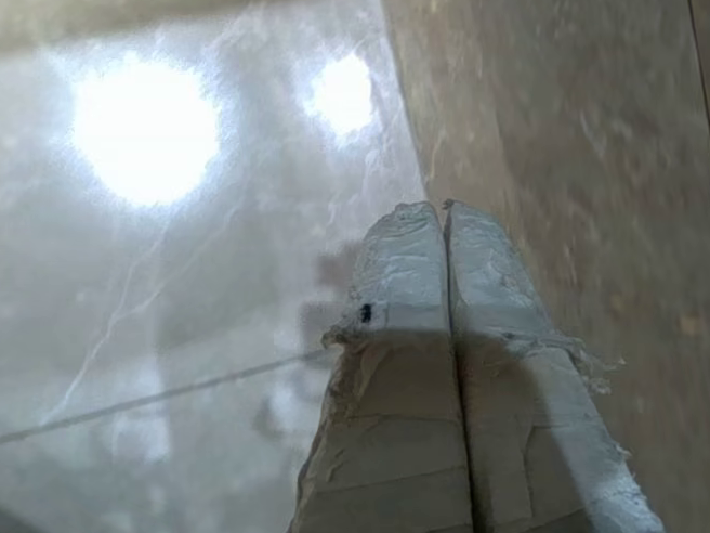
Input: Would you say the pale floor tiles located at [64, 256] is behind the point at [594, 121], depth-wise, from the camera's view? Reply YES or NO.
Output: YES
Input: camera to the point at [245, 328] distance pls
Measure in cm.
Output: 69.3 centimeters
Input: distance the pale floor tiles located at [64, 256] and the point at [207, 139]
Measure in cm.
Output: 17.1 centimeters
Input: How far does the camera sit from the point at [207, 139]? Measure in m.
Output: 0.673 meters
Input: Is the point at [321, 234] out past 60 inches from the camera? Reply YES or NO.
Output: NO
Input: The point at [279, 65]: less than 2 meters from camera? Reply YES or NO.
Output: YES
